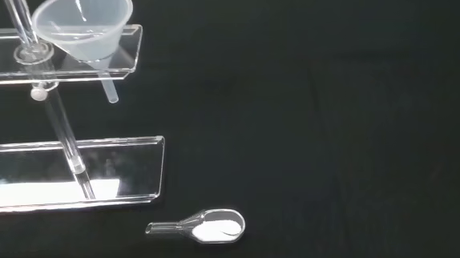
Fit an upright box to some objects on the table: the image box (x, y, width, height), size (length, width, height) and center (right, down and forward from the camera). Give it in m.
1. clear glass scoop: [145, 209, 100, 35]; [0.105, 0.031, 0.017]; [-0.037, 0.108, 0.540] m

